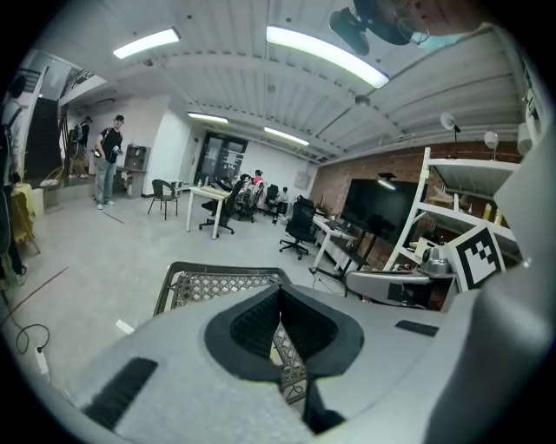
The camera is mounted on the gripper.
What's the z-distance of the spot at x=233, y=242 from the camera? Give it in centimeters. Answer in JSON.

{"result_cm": 223.0}

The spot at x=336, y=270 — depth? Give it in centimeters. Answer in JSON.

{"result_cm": 235.4}

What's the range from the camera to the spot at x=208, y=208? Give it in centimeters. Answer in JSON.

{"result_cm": 215.2}

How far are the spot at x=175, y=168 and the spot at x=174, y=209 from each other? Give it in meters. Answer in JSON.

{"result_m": 1.854}

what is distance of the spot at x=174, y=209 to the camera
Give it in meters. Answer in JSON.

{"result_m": 2.593}

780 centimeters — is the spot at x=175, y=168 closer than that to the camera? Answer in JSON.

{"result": true}

